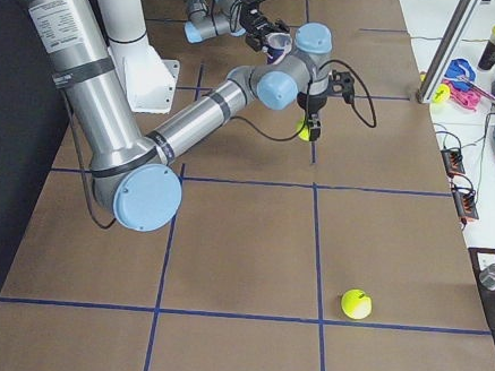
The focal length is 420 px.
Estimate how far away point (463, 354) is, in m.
0.965
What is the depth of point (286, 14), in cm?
176.7
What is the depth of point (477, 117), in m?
1.559
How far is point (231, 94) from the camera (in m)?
0.924
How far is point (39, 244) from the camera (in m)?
1.123
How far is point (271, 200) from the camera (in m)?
1.211
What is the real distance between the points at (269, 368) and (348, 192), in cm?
55.0
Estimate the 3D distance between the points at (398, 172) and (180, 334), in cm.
79.2
